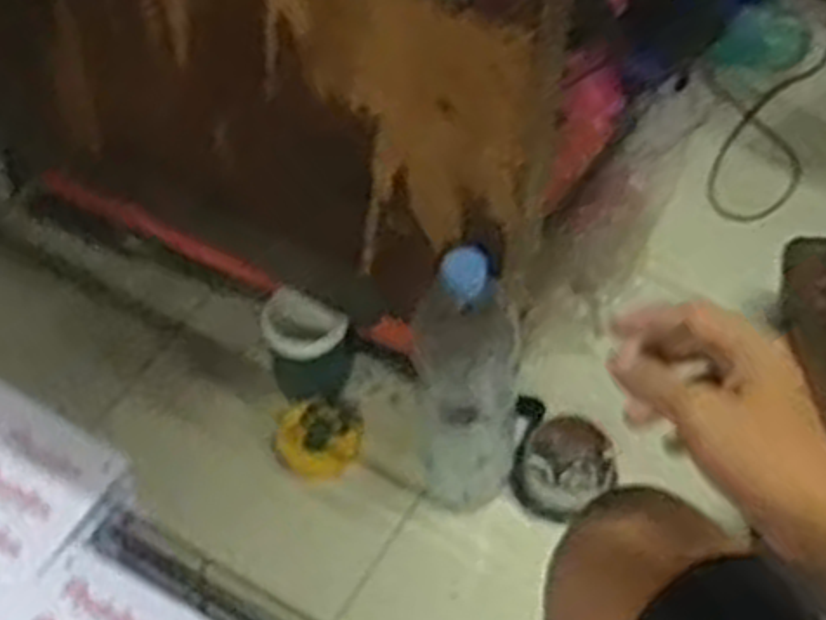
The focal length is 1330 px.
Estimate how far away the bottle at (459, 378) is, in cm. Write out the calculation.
Edge pixels: (466, 243), (466, 510)
Actual size ≈ 21.8 cm
Size in pixels = 510 - 243 = 267 px
Depth = focal length · actual size / size in pixels = 1330 · 21.8 / 267 = 108.6 cm
